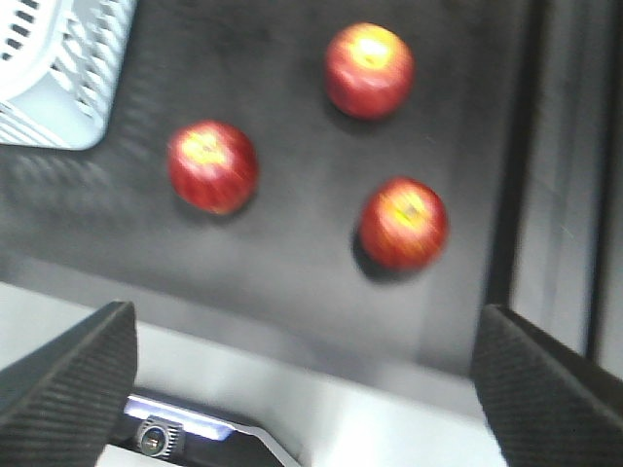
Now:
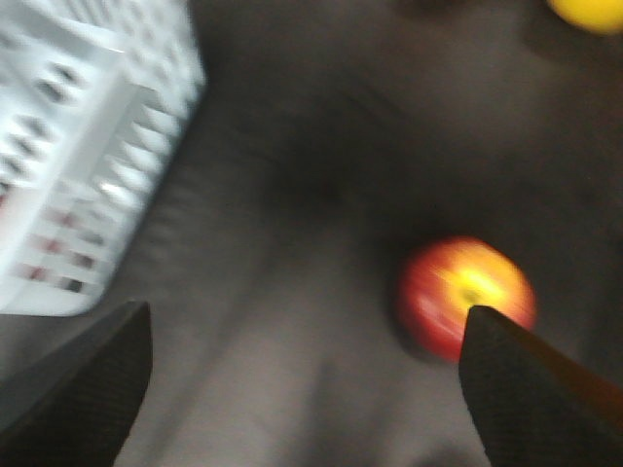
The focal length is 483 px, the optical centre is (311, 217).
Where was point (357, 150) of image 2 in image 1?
out of view
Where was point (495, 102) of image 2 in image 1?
out of view
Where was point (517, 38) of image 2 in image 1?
out of view
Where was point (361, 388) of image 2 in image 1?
[293, 140]
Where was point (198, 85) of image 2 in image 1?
out of view
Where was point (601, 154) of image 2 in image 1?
out of view
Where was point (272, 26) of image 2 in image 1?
out of view
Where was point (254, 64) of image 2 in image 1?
out of view
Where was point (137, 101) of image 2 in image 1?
out of view
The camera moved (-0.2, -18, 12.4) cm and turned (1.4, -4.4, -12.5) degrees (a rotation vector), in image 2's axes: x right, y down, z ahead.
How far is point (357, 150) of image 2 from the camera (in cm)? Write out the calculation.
Same point in image 1: out of view, so can't triangulate
Depth ≈ 40.2 cm
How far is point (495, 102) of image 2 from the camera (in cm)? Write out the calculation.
Same point in image 1: out of view, so can't triangulate
Depth ≈ 41.4 cm
